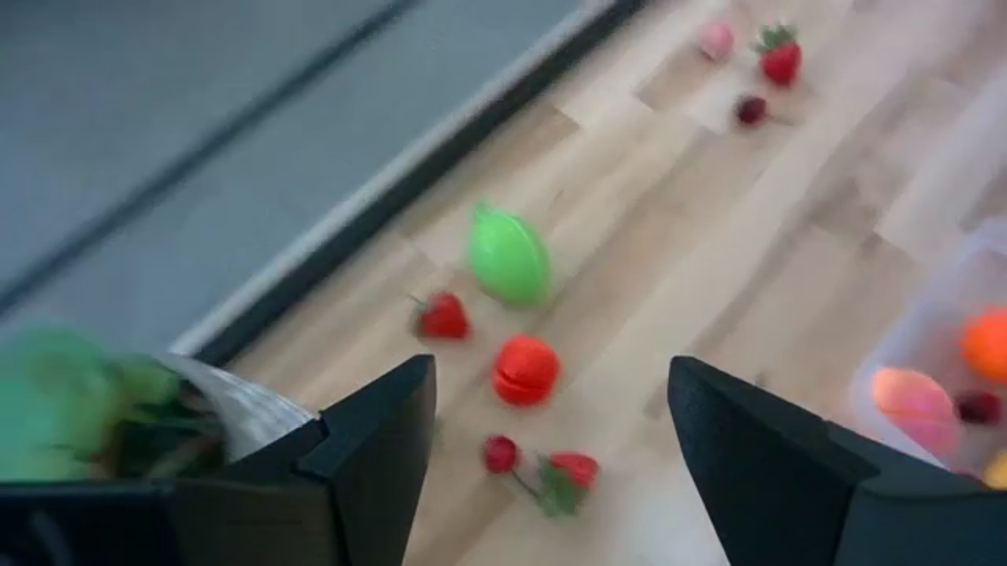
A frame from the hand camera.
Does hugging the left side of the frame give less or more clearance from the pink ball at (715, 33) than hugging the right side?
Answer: more
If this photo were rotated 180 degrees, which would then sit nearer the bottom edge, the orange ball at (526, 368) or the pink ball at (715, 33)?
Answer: the pink ball
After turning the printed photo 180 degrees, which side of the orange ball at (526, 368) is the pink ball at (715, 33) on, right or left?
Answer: left
